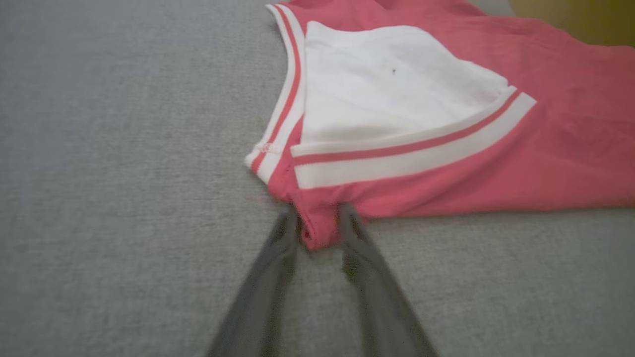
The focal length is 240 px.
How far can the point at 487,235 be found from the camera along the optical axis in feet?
0.363

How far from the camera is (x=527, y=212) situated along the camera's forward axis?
0.404 ft

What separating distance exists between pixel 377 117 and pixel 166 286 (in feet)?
0.354

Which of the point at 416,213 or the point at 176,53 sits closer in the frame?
the point at 416,213

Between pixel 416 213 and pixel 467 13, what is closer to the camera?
pixel 416 213

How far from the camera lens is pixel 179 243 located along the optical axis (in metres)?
0.087

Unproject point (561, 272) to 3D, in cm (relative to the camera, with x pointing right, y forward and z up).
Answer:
(11.5, 10.9, -3.9)

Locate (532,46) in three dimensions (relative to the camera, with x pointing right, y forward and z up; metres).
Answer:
(0.213, 0.229, 0.142)

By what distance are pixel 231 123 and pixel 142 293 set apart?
79 mm

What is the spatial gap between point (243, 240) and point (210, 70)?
4.05 inches

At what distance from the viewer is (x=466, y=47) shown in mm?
198

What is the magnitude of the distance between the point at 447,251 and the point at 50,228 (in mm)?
154

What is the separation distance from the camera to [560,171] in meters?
0.129

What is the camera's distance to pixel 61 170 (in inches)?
3.66

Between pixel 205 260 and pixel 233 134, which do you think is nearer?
pixel 205 260

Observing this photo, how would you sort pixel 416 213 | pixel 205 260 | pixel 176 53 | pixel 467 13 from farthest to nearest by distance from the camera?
pixel 467 13 → pixel 176 53 → pixel 416 213 → pixel 205 260

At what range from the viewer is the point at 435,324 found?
0.089 m

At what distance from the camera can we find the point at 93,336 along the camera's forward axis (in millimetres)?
70

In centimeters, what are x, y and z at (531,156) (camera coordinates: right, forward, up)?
(11.7, 13.0, 1.8)

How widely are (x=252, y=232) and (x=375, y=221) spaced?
0.052 metres

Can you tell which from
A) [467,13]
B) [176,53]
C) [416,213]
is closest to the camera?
[416,213]

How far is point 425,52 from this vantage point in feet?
0.471

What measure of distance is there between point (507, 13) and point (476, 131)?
1.961 ft
